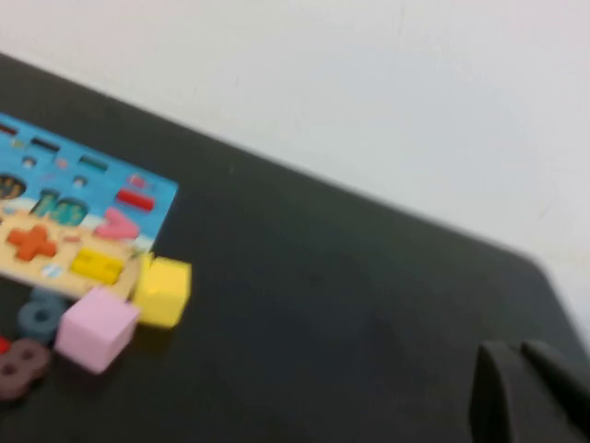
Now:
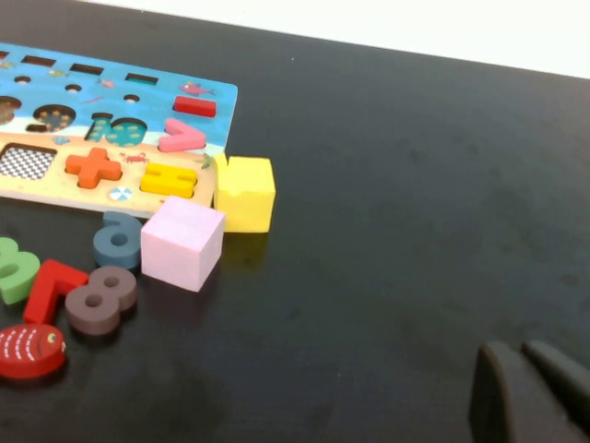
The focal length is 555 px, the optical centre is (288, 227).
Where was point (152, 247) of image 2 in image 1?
[69, 331]
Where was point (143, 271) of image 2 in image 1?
[56, 348]
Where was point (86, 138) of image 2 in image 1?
[31, 212]
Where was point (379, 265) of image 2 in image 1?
[257, 372]
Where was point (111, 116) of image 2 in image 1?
[58, 194]
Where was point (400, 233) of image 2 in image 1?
[281, 345]
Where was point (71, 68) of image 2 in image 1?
[31, 141]
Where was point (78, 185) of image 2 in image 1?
[16, 255]
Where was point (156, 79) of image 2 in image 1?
[106, 167]
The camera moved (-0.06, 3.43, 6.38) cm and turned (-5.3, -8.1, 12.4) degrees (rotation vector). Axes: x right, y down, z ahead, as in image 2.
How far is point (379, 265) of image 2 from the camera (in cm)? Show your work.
In image 1: (257, 372)
Lens distortion: small
Corrected for the turn = (257, 372) rotated by (5.3, 8.1, -12.4) degrees = (361, 314)
Disparity in y = 314 − 265 = 49 px
Pixels from centre = 314 − 227 = 87 px
Depth = (focal length × move down − pixels from centre × move ahead) / disparity = (555 × 3.43 − 87 × 6.38) / 49 = (1903.65 − 555.06) / 49 = 1348.59 / 49 = 27.5 cm
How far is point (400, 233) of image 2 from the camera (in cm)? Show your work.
In image 1: (281, 345)
Lens distortion: small
Corrected for the turn = (281, 345) rotated by (5.3, 8.1, -12.4) degrees = (379, 284)
Disparity in y = 284 − 233 = 51 px
Pixels from centre = 284 − 227 = 57 px
Depth = (focal length × move down − pixels from centre × move ahead) / disparity = (555 × 3.43 − 57 × 6.38) / 51 = (1903.65 − 363.66) / 51 = 1539.99 / 51 = 30.2 cm
